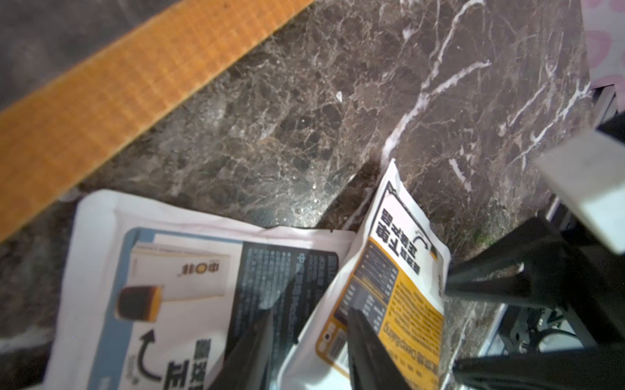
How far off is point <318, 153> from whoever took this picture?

12cm

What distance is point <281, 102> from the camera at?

11cm

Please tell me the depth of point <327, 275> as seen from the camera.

12cm

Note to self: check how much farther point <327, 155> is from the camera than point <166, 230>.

3cm

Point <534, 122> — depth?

24cm

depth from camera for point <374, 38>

13cm

